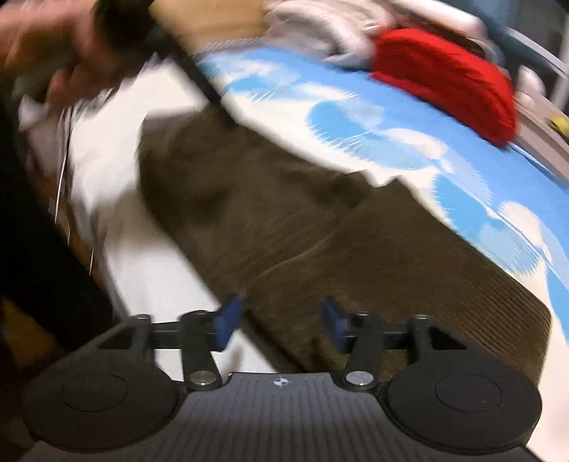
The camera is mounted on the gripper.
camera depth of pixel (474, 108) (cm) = 63.6
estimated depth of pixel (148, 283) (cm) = 24.8
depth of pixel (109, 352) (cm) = 6.0
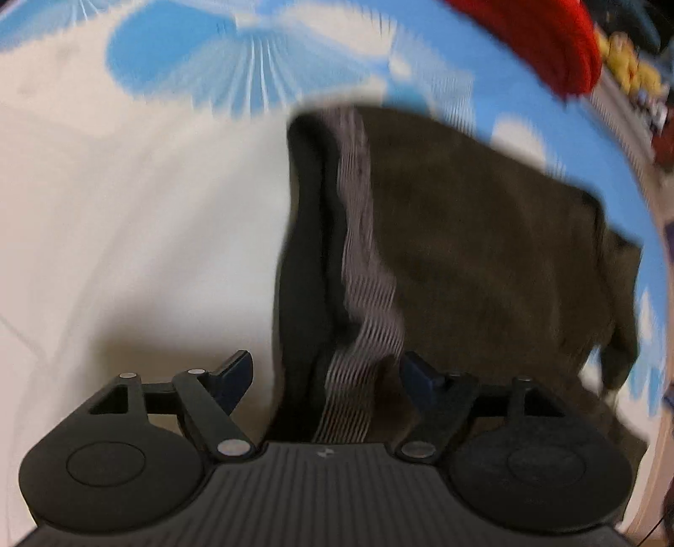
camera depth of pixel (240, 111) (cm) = 20.6
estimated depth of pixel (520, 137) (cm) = 36.1
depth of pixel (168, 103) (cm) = 18.6
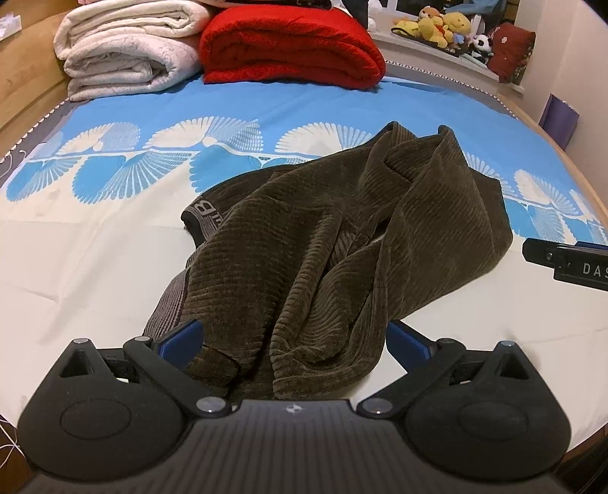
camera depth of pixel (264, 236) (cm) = 29.8
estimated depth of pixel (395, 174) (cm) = 43.4
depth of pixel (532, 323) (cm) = 33.9
